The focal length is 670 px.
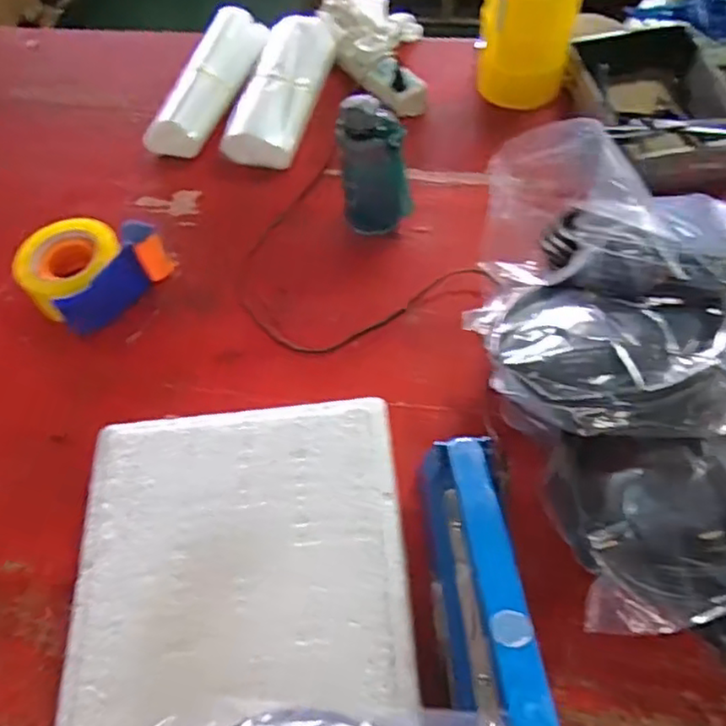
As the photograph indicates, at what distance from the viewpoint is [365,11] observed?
98.6 centimetres

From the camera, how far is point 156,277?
78.6 cm

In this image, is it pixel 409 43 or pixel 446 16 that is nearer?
pixel 409 43

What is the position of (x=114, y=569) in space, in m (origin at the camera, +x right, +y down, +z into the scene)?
(-0.212, 0.176, 0.568)

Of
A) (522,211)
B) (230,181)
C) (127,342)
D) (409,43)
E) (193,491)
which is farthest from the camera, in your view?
(409,43)

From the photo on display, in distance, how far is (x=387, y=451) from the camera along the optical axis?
0.62 m

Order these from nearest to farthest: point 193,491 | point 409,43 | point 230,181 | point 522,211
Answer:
point 193,491 → point 522,211 → point 230,181 → point 409,43

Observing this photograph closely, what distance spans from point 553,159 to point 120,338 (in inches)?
20.80

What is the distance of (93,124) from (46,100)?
0.07 m

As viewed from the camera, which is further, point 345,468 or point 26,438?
point 26,438

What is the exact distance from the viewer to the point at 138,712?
1.655 ft

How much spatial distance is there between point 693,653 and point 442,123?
2.379ft

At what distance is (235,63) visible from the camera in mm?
925

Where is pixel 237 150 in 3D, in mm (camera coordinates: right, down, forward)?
(-165, -279, 875)

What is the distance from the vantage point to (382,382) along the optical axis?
2.413ft

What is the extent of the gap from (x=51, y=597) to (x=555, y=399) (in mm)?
483

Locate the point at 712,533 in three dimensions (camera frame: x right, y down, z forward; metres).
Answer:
(0.282, 0.137, 0.535)

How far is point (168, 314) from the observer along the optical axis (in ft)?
2.61

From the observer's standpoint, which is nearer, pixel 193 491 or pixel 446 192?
pixel 193 491

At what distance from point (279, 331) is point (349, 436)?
21.0 centimetres

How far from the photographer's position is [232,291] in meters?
0.78

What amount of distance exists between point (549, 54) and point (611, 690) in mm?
748

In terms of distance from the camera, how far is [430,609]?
1.960 feet
